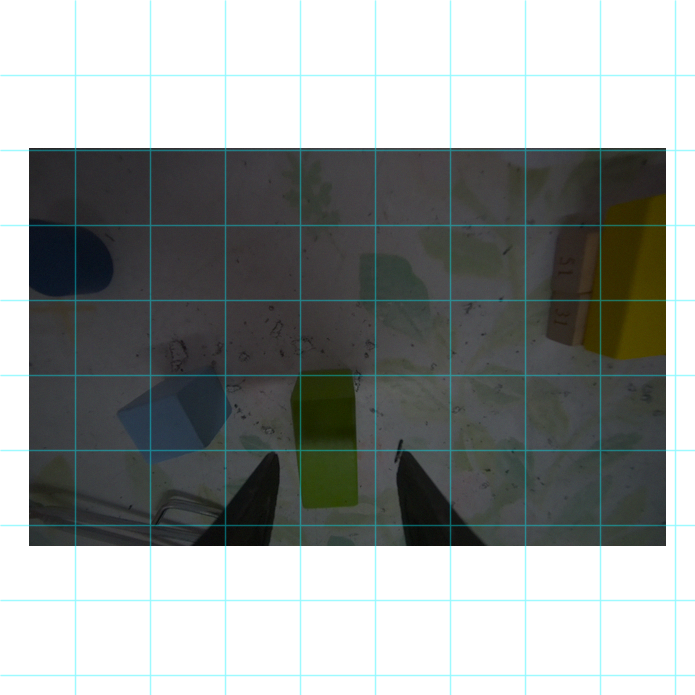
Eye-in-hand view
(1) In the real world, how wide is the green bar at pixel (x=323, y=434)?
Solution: 29 mm
